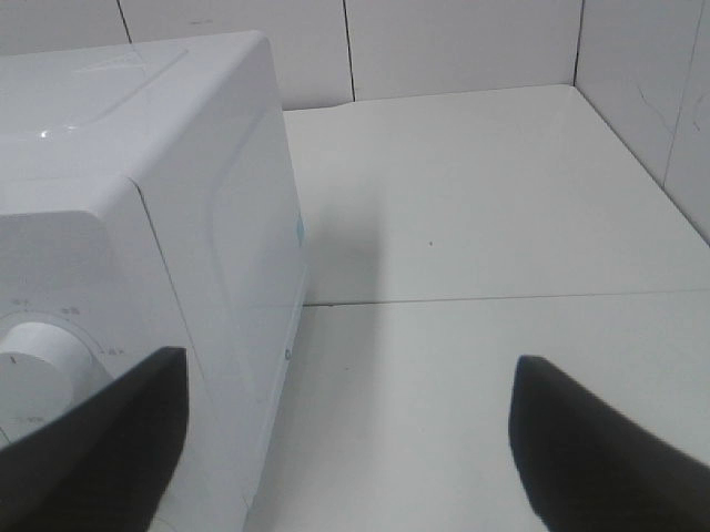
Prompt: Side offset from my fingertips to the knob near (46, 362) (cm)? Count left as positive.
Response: +12.0

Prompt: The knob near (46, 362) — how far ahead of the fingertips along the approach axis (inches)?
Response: 3.6

